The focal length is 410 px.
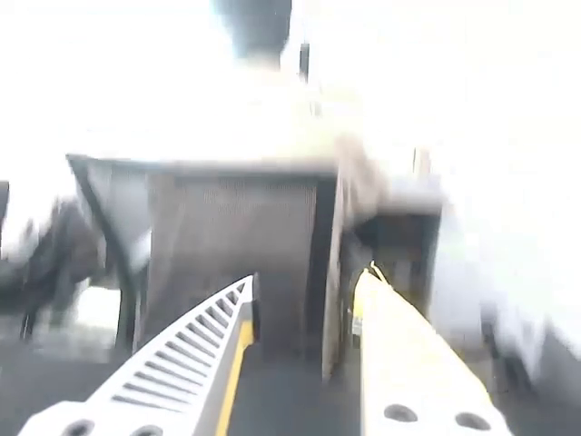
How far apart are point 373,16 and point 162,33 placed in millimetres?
933

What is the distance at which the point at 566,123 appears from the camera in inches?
34.88

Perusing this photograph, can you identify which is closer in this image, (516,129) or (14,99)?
(516,129)

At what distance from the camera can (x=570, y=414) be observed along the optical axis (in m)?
0.447

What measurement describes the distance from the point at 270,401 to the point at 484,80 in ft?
3.406

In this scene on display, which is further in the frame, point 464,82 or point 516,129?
point 464,82

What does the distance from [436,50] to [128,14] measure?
1.330 meters

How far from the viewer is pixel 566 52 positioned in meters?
0.875

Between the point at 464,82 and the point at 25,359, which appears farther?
the point at 464,82

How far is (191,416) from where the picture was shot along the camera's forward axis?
0.236ft

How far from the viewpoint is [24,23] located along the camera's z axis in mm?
1740

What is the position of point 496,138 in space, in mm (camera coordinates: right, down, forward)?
(566, -195, 1090)

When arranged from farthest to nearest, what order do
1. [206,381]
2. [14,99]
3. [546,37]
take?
[14,99] > [546,37] > [206,381]

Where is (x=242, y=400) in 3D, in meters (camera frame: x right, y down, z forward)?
(-0.042, 0.208, 0.460)

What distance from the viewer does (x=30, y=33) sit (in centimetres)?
174.1

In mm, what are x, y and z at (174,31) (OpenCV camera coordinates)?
(-477, -816, 1868)

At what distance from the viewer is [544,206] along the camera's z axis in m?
0.960

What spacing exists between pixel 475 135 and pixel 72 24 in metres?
1.688

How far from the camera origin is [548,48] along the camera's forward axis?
92.3cm

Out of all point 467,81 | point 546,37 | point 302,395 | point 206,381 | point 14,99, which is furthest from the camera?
point 14,99

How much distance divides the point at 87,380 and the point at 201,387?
0.474m

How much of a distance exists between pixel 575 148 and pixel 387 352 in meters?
0.998

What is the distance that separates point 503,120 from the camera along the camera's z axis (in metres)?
1.063
